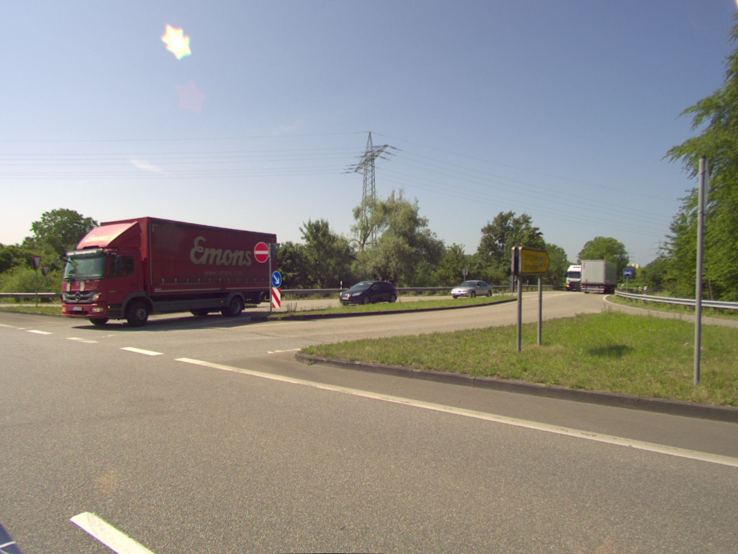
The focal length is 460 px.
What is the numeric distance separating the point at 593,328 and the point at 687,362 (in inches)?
182

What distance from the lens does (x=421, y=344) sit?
9466 mm

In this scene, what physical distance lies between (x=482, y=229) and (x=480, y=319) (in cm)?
6424

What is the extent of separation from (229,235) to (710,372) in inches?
642

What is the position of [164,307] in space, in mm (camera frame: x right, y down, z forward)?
(-7249, 1040, 15791)

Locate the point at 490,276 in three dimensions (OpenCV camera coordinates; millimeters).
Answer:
(16698, -112, 65393)

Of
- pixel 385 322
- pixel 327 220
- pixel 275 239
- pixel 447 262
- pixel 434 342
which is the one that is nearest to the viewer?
pixel 434 342

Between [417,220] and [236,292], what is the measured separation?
3398 cm

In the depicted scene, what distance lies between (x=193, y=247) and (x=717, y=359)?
1539 centimetres

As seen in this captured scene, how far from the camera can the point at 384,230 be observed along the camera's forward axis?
186 ft

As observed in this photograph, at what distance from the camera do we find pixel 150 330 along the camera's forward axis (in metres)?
13.6

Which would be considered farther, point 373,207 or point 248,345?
point 373,207

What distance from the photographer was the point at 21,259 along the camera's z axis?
5733 cm

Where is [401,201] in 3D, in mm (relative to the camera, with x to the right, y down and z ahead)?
(4041, -9252, 58137)

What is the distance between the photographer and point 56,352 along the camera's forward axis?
9.19 m

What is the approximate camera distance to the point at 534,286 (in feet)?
203

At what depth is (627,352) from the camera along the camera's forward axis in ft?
27.1

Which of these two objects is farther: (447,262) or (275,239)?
(447,262)

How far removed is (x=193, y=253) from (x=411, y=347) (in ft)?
36.1

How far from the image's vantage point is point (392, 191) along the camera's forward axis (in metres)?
54.1

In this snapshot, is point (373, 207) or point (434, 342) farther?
point (373, 207)

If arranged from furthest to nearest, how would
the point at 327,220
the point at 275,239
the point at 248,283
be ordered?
the point at 327,220
the point at 275,239
the point at 248,283

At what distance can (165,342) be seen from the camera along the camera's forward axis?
35.9 feet
